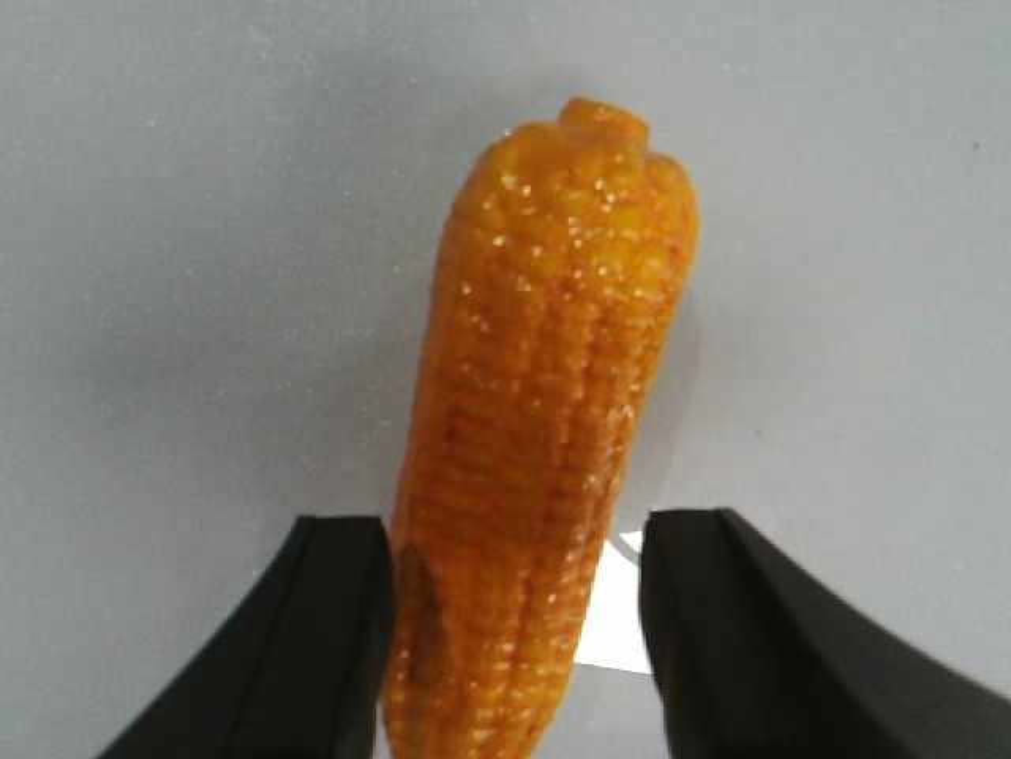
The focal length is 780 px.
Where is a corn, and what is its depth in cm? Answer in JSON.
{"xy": [566, 249], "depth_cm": 12.7}
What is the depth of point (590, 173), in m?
0.127
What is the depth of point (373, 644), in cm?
9.6
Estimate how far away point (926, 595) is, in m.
0.178
